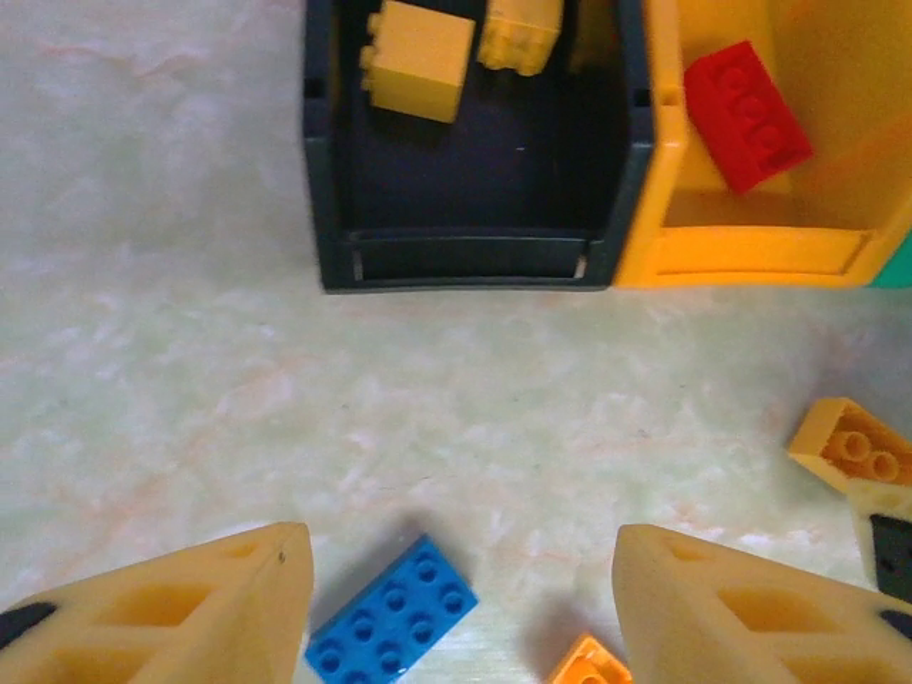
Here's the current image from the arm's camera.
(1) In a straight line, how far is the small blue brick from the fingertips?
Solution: I'd put it at 6 inches.
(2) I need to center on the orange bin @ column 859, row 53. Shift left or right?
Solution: For the orange bin, it's right.
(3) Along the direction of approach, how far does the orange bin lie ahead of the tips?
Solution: The orange bin: 8 inches.
